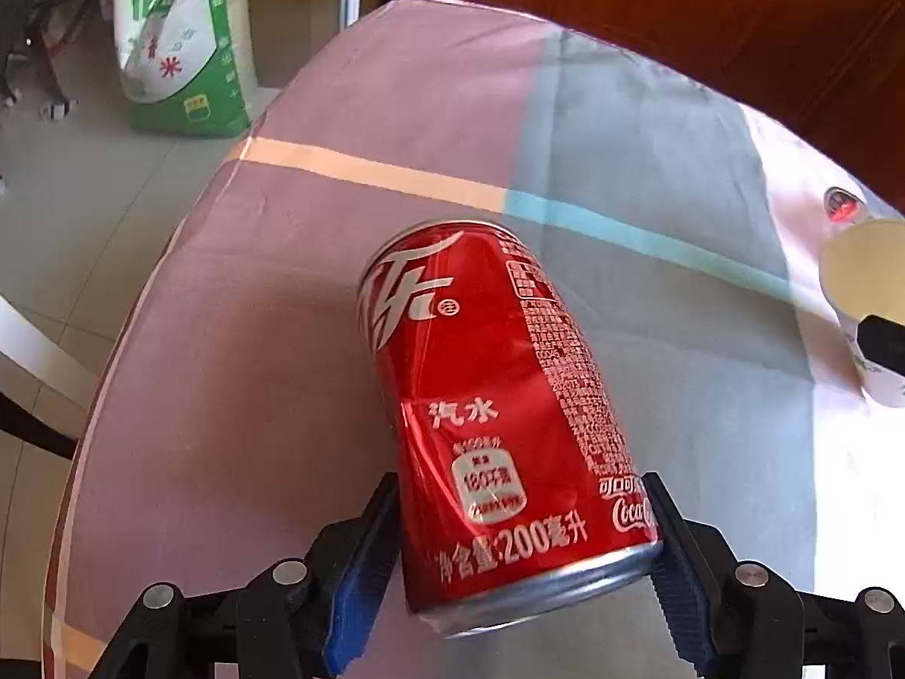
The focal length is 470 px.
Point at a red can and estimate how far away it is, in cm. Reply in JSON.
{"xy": [524, 506], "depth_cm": 8.0}
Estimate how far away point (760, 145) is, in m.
0.268
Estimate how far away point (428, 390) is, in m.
0.090
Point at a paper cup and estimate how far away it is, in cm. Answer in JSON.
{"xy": [892, 270], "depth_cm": 15.3}
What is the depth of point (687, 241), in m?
0.209
